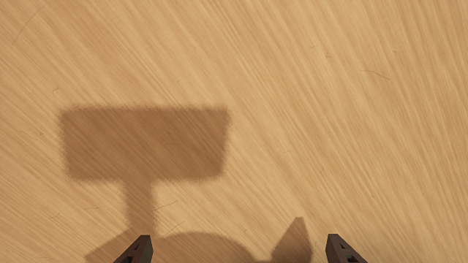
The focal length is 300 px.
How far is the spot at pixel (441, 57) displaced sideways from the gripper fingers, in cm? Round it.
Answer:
Right: 9 cm.
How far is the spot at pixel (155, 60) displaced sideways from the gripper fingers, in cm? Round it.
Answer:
Left: 4 cm.
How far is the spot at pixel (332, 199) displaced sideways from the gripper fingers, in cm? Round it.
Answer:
Right: 5 cm.
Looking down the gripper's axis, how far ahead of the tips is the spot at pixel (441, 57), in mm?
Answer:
35 mm.
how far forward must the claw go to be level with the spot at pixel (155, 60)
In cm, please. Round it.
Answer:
3 cm.
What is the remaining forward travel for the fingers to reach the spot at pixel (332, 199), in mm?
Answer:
34 mm.
